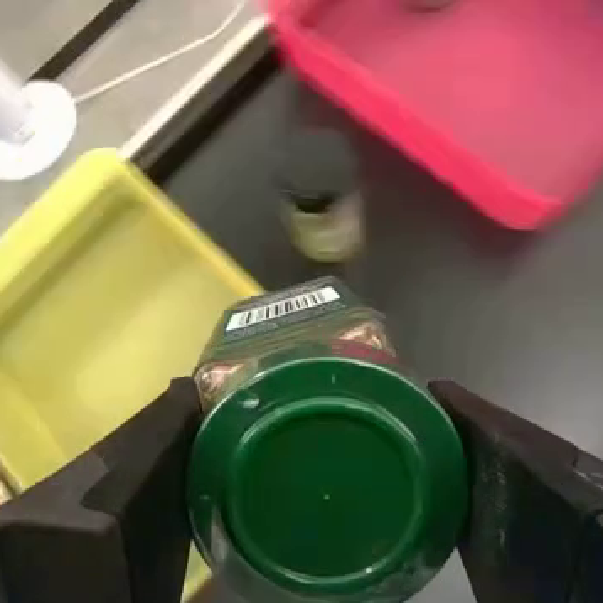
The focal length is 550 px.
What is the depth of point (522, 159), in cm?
36.6
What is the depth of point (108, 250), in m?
0.42
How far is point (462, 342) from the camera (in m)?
0.35
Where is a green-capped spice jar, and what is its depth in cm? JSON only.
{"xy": [324, 447], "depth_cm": 7.7}
